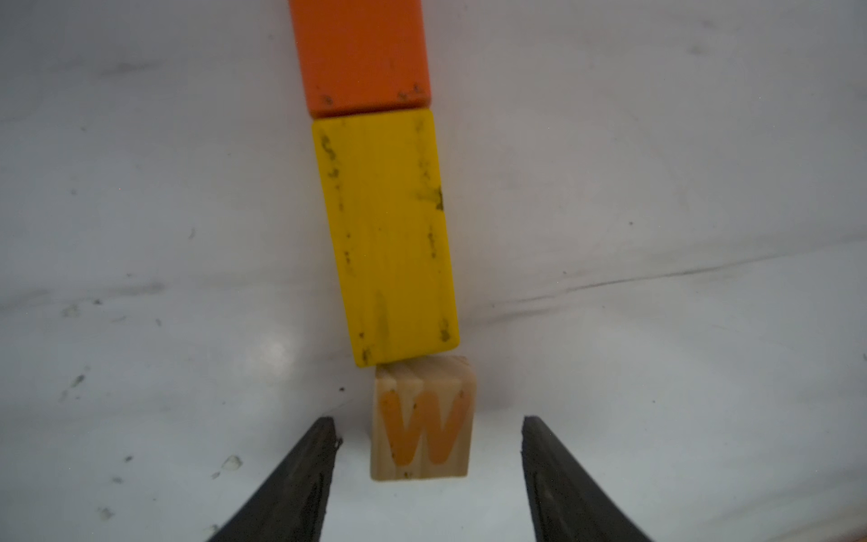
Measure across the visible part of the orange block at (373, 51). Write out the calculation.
Real size ≈ 2.8 cm
Opposite edges: (298, 60), (425, 46)
Size in pixels = √((425 - 298)² + (60 - 46)²) = 128 px
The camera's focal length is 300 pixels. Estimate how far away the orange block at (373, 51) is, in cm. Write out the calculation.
Distance from the camera = focal length × real size / size in pixels = 300 × 2.8 / 128 = 6.6 cm
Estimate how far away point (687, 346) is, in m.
0.112
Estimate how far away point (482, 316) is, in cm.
9.7
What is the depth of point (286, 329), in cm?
8.9
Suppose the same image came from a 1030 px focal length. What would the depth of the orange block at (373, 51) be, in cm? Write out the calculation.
Distance from the camera = focal length × real size / size in pixels = 1030 × 2.8 / 128 = 22.5 cm
